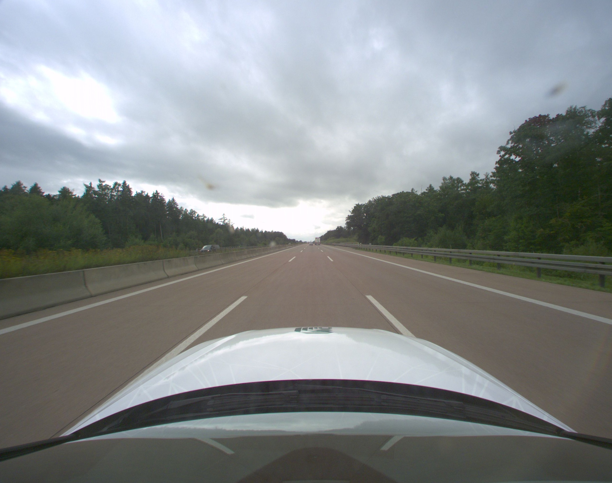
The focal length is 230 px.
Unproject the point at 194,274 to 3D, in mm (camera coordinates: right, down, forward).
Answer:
(-5794, 1690, 11446)

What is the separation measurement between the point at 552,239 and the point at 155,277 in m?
46.6

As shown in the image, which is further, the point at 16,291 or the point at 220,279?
the point at 220,279

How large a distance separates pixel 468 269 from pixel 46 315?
15.5 m

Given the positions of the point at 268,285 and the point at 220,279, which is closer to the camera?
the point at 268,285

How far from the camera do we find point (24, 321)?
183 inches

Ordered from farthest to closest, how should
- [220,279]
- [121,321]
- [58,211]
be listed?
[58,211] > [220,279] > [121,321]

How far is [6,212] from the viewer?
128 ft

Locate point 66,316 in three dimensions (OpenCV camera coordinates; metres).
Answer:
(-5.31, 1.64, 4.99)

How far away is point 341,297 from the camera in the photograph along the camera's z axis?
6340 millimetres

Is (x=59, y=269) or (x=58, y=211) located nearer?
(x=59, y=269)

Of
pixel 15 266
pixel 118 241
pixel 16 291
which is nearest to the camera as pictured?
pixel 16 291

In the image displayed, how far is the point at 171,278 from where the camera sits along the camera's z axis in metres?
10.1

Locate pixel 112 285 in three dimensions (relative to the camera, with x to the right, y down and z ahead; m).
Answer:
(-6.53, 1.48, 7.57)

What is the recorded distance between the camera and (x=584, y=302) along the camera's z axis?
5408 mm

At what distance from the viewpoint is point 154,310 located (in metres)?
5.28

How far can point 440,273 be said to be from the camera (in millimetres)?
10505

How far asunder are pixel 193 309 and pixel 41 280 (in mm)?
4085

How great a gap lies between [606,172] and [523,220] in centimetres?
1165

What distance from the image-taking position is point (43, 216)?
120 feet

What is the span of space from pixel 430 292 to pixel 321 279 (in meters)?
3.98

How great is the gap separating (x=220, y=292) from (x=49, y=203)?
48875 millimetres

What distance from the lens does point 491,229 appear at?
171ft
